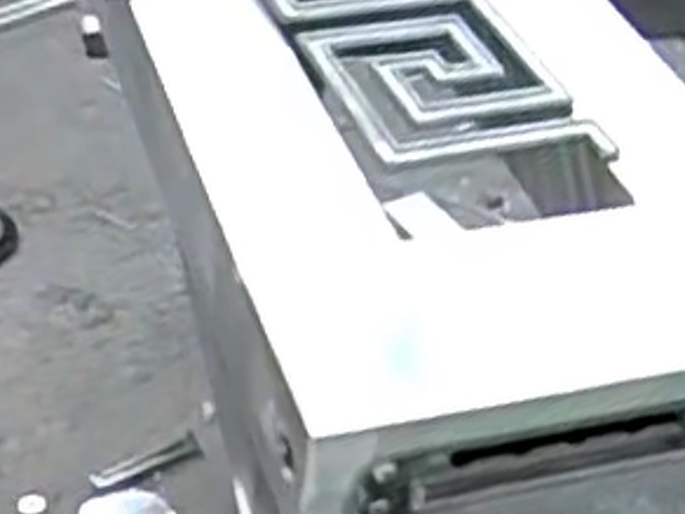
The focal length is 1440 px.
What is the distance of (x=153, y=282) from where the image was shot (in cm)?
134.0

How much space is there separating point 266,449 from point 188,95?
13.01 inches

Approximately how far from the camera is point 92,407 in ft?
3.97

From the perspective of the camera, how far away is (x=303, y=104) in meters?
0.89

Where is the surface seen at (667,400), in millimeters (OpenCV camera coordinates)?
(131, 57, 584)

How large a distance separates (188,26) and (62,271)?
1.863 feet

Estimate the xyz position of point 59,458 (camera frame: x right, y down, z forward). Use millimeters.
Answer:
(-231, 164, 1186)

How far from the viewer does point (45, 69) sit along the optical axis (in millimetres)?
1586

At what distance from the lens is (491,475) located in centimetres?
58.3

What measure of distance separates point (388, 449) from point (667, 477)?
677 millimetres

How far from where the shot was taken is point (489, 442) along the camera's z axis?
1.863 ft

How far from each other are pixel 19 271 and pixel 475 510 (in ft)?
2.72

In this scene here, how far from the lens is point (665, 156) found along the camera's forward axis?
0.98 meters

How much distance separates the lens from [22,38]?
1560 mm

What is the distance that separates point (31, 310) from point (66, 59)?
387mm

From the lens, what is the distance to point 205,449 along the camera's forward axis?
1186 mm

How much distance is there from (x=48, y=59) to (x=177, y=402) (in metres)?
0.53

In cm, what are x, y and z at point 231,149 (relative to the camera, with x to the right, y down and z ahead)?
(-7.0, -6.8, 90.3)
